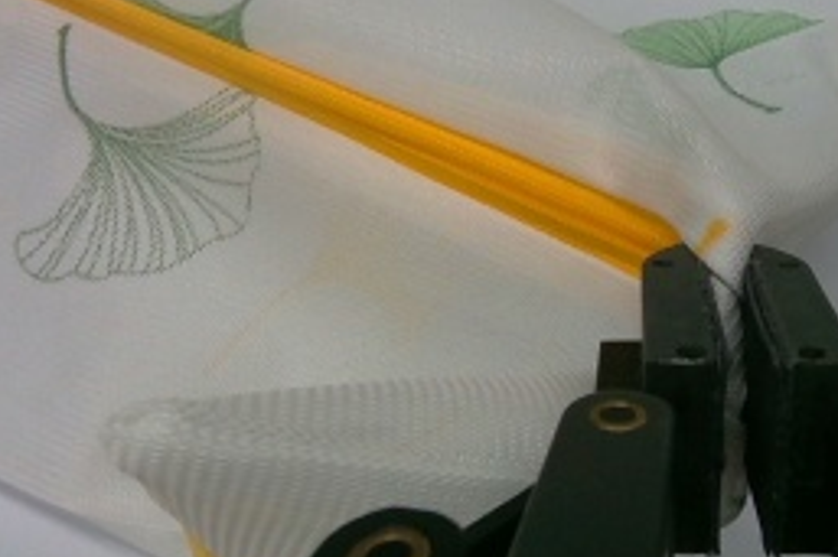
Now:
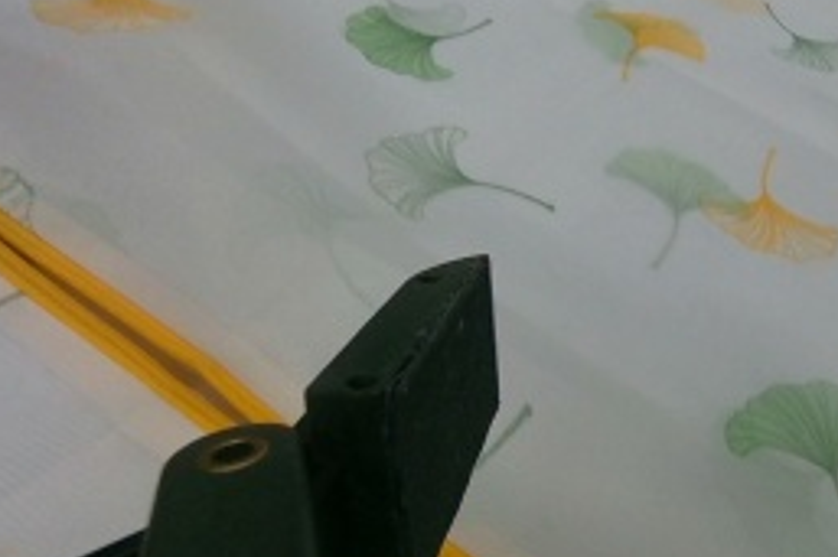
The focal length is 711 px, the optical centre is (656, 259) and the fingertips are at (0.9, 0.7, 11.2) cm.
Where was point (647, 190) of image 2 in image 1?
out of view
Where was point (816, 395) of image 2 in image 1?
[715, 23]
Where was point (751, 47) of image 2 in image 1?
out of view
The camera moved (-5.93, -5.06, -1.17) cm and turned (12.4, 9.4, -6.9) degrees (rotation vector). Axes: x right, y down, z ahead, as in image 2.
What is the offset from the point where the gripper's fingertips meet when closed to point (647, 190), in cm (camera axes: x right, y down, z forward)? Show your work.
Same point in image 1: out of view, so can't triangulate
Estimated depth ≈ 25.6 cm
Right of the camera = (x − centre x) × depth ÷ focal length = (647 − 656) × 25.6 ÷ 711 = -0.3 cm
Down from the camera = (y − centre y) × depth ÷ focal length = (190 − 259) × 25.6 ÷ 711 = -2.5 cm
Offset = (right, down, depth) − fingertips = (-0.3, -2.5, 25.6) − (0.9, 0.7, 11.2) = (-1.2, -3.2, 14.4) cm
Is that point where the fingertips would close? no
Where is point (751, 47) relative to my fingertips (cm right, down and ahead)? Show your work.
Same point in image 1: out of view, so can't triangulate
Estimated depth ≈ 34.4 cm
Right of the camera = (x − centre x) × depth ÷ focal length = (751 − 656) × 34.4 ÷ 711 = 4.6 cm
Down from the camera = (y − centre y) × depth ÷ focal length = (47 − 259) × 34.4 ÷ 711 = -10.3 cm
Offset = (right, down, depth) − fingertips = (4.6, -10.3, 34.4) − (0.9, 0.7, 11.2) = (3.7, -11.0, 23.2) cm
Is that point where the fingertips would close? no
